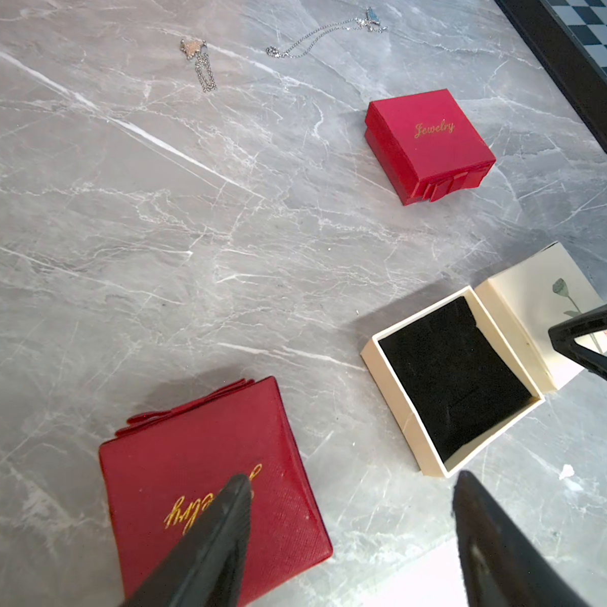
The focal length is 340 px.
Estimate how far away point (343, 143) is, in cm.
31.3
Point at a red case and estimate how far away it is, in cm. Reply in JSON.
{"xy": [193, 462], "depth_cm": 16.4}
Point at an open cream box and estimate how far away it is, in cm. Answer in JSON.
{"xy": [398, 398], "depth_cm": 21.1}
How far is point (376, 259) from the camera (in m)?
0.272
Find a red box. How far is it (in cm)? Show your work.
Pixel: (430, 139)
Endpoints: (400, 96), (455, 191)
Apparent size = sqrt((455 - 400)**2 + (191 - 96)**2) = 110 px
Physical size ~ 9.3 cm
Depth = focal length * physical size / apparent size = 340 * 9.3 / 110 = 28.7 cm
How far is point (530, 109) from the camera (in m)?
0.399
